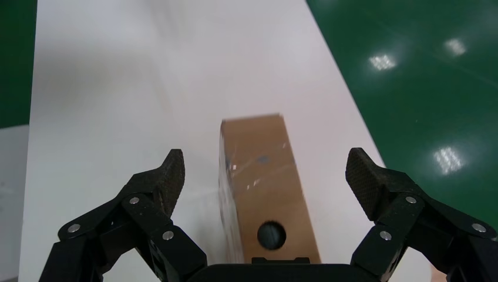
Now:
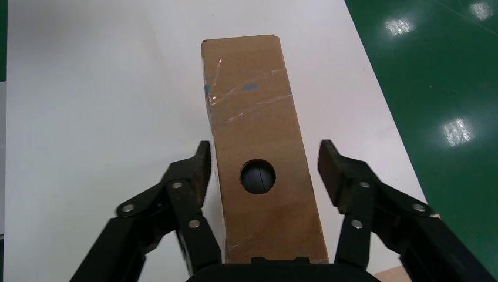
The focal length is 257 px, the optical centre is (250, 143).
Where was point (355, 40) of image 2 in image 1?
[345, 82]
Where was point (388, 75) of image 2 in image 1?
[377, 112]
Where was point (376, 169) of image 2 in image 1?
hidden
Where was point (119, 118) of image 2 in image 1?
[131, 165]
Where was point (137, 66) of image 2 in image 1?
[147, 115]
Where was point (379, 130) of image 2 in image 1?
hidden
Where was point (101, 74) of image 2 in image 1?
[113, 124]
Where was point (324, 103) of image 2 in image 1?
[321, 141]
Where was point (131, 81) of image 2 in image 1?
[141, 129]
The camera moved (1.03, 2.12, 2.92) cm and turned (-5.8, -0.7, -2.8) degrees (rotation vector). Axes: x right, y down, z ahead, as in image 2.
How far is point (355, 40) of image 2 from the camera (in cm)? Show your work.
Match in image 1: (345, 82)
Lens distortion: small
With the camera's turn undone = (345, 82) rotated by (5.8, 0.7, 2.8) degrees = (355, 58)
Disparity in y = 58 - 40 = 18 px
Pixels from centre = 58 - 143 = -85 px
Depth = (focal length * move down - pixels from centre * move ahead) / disparity = (257 * 2.12 - (-85) * 2.92) / 18 = (544.84 - (-248.2)) / 18 = 793.04 / 18 = 44.1 cm
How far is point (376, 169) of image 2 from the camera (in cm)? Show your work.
Match in image 1: hidden, so can't triangulate
Estimated depth ~ 37.6 cm
